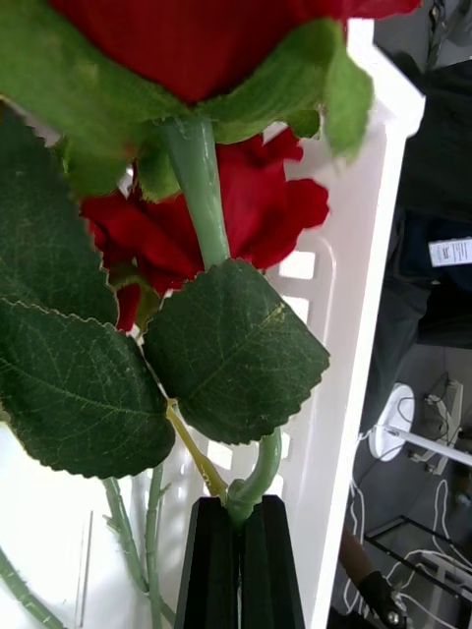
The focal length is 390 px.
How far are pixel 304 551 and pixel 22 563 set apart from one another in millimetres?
146

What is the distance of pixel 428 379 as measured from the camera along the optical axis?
8.541ft

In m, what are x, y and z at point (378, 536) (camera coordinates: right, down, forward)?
(0.902, 1.353, 2.347)

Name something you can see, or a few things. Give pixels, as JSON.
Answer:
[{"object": "red flower", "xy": [198, 39]}]

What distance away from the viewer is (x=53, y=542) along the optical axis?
0.205 metres

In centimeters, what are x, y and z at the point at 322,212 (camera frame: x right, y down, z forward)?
(3.2, -3.6, 13.5)

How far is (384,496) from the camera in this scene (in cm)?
237.8

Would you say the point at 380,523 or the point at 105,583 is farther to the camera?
the point at 380,523

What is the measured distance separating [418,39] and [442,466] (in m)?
2.703

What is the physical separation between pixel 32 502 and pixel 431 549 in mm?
3719

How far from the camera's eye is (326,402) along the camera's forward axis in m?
0.197

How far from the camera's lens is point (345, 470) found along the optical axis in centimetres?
19.8

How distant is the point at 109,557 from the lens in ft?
0.750

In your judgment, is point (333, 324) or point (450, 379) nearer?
point (333, 324)

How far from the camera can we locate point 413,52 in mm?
1436

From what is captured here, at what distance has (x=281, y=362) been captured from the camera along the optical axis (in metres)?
0.075

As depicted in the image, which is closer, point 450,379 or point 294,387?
point 294,387

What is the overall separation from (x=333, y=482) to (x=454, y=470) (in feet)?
11.821
